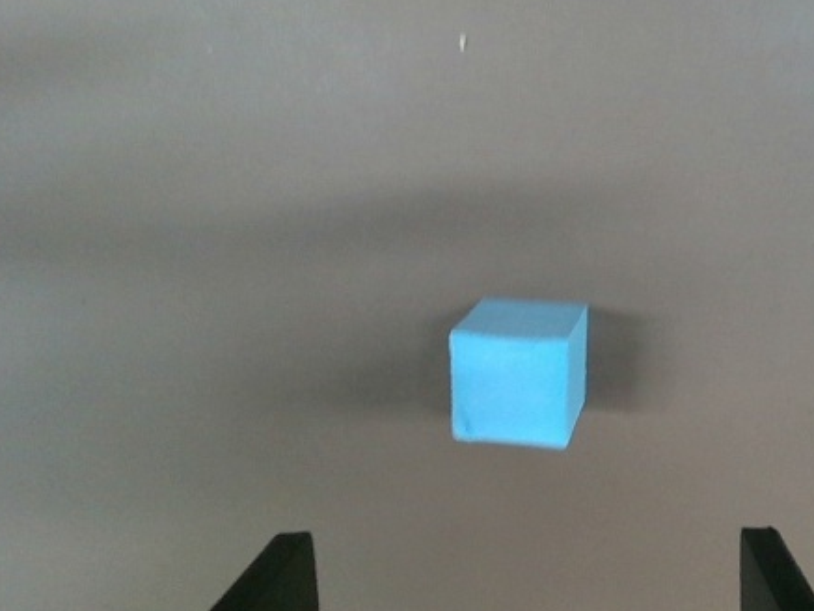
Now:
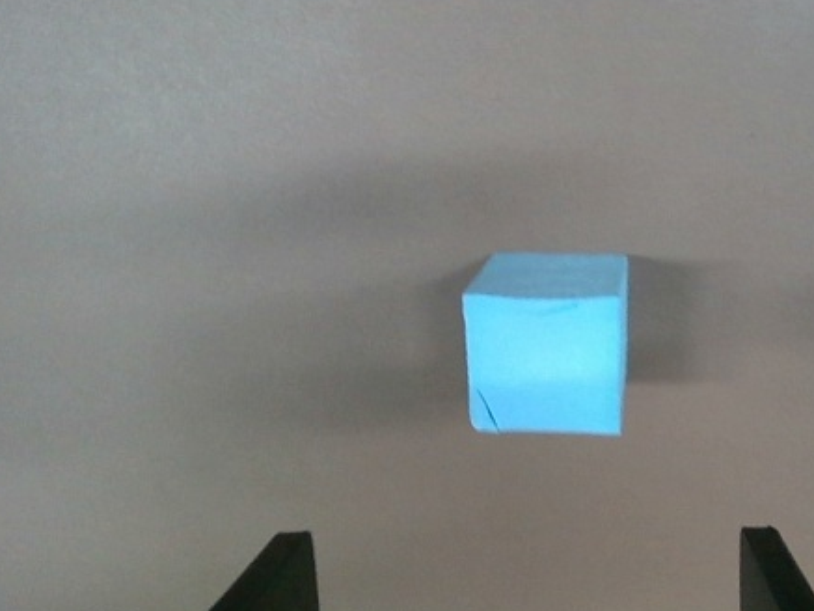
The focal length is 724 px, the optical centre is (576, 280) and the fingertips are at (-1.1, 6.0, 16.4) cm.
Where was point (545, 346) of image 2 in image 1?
[512, 375]
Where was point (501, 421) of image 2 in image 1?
[476, 434]
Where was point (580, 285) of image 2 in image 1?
[543, 329]
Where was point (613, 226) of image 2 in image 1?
[579, 281]
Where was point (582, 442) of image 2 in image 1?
[549, 456]
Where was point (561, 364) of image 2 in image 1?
[524, 391]
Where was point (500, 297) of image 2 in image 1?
[478, 336]
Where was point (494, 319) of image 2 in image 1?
[473, 353]
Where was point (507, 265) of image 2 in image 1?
[490, 309]
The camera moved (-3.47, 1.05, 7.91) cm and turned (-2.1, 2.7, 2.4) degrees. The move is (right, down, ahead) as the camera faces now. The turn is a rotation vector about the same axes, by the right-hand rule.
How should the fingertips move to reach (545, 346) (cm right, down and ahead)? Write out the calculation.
In image 1: (512, 375)
Lens distortion: small
Without the rotation = (512, 375) rotated by (2.1, -2.7, -2.4) degrees = (481, 352)
Parallax in x = 481 - 545 = -64 px
Pixels from centre = 481 - 576 = -95 px
Depth = (focal length * move right - pixels from centre * move ahead) / parallax = (724 * (-3.47) - (-95) * 7.91) / (-64) = (-2512.28 - (-751.45)) / (-64) = -1760.83 / (-64) = 27.5 cm
Right of the camera = (x - centre x) * depth / focal length = (545 - 576) * 27.5 / 724 = -1.2 cm
Down from the camera = (y - centre y) * depth / focal length = (346 - 280) * 27.5 / 724 = 2.5 cm
From the fingertips = (right, down, depth) - fingertips = (-1.2, 2.5, 27.5) - (-1.1, 6.0, 16.4) = (-0.1, -3.5, 11.1) cm
Would the fingertips close on that exact spot? no
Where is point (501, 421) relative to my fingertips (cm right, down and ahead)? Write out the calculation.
In image 1: (476, 434)
Lens distortion: small
Without the rotation = (476, 434) rotated by (2.1, -2.7, -2.4) degrees = (448, 412)
Parallax in x = 448 - 501 = -53 px
Pixels from centre = 448 - 576 = -128 px
Depth = (focal length * move right - pixels from centre * move ahead) / parallax = (724 * (-3.47) - (-128) * 7.91) / (-53) = (-2512.28 - (-1012.48)) / (-53) = -1499.8 / (-53) = 28.3 cm
Right of the camera = (x - centre x) * depth / focal length = (501 - 576) * 28.3 / 724 = -2.9 cm
Down from the camera = (y - centre y) * depth / focal length = (421 - 280) * 28.3 / 724 = 5.5 cm
From the fingertips = (right, down, depth) - fingertips = (-2.9, 5.5, 28.3) - (-1.1, 6.0, 16.4) = (-1.8, -0.5, 11.9) cm
Would the fingertips close on that exact spot? no
